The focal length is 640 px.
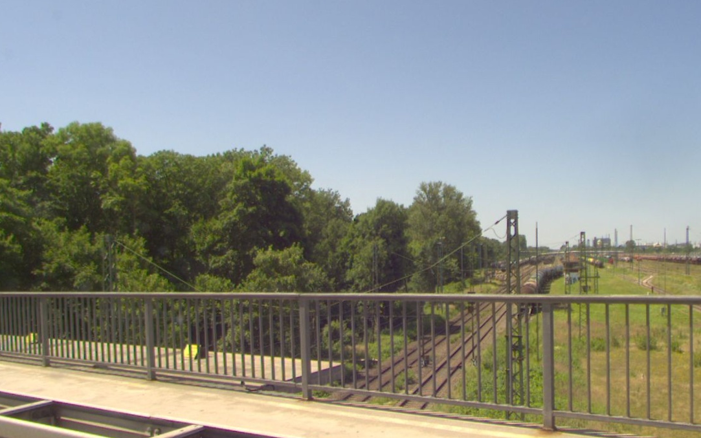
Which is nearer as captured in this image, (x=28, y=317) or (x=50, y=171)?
(x=28, y=317)

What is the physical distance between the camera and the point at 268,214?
7355 centimetres

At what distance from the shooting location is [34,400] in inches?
262

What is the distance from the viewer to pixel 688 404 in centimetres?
3807

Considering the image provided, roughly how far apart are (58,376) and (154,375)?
4.81 ft

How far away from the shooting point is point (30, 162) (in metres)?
64.7

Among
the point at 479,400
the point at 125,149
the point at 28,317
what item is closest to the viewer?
the point at 28,317

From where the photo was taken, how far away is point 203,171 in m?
77.6

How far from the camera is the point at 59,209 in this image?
62964 mm

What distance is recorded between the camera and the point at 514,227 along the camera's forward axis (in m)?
23.0

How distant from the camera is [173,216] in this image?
7527 centimetres

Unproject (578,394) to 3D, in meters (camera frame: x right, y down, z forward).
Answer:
(13.84, 10.25, 37.31)

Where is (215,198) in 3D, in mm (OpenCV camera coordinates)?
(-15963, -2204, 76858)

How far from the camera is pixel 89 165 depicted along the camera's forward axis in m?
64.1

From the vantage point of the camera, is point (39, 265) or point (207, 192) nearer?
point (39, 265)

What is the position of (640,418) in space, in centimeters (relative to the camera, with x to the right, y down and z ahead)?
(1681, 1104, 3527)

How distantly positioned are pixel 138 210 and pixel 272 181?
47.3 ft

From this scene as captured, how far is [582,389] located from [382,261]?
1516 inches

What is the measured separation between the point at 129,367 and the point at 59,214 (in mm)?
60083

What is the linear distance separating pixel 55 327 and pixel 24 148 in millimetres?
61812

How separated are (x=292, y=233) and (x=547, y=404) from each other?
41.2 meters

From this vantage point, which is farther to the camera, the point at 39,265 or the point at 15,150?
the point at 15,150

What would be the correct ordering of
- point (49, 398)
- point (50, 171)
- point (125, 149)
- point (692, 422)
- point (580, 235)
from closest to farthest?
1. point (49, 398)
2. point (692, 422)
3. point (580, 235)
4. point (125, 149)
5. point (50, 171)
